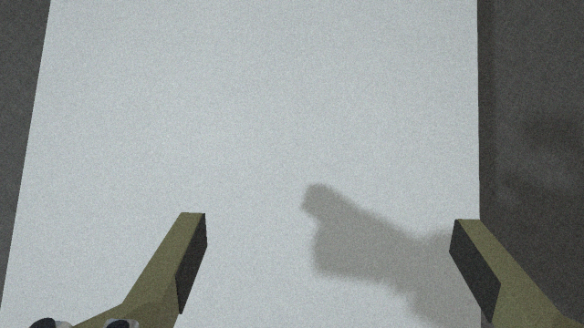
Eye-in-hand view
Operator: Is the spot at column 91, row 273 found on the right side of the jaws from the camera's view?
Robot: No
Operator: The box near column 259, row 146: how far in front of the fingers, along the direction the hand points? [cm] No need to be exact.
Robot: Approximately 9 centimetres
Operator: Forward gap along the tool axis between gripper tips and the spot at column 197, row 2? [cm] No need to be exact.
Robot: Approximately 12 centimetres
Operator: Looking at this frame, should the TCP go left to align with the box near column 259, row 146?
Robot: Yes
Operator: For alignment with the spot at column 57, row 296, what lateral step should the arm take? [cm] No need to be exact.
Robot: 12 centimetres left
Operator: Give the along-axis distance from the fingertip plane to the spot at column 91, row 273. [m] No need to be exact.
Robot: Approximately 0.04 metres
